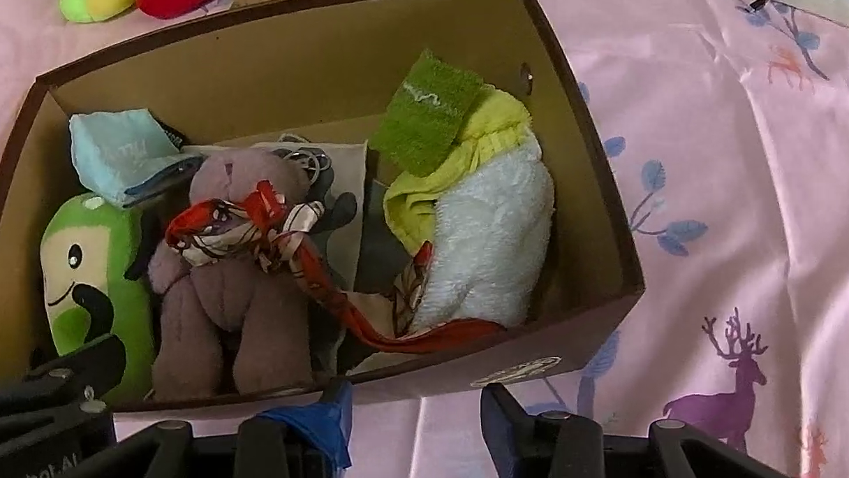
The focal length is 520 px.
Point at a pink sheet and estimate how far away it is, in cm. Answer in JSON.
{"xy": [762, 141], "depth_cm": 33.5}
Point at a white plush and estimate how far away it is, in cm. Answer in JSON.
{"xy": [493, 216], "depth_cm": 25.1}
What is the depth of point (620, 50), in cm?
38.0
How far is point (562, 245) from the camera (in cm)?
26.7
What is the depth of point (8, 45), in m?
0.42
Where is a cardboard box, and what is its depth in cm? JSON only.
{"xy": [315, 65], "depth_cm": 30.7}
